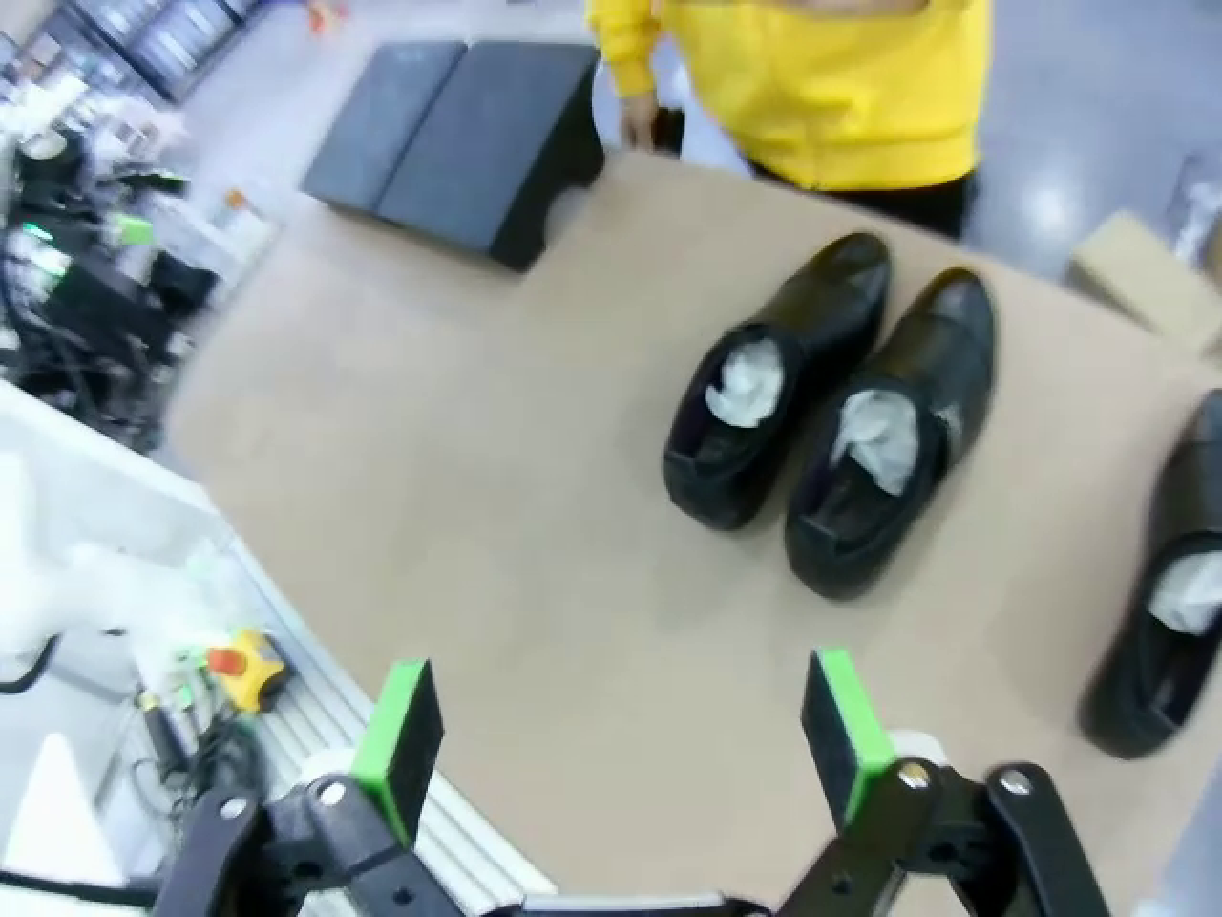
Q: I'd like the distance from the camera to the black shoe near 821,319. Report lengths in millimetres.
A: 467 millimetres
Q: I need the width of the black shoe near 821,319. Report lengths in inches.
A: 3.0 inches
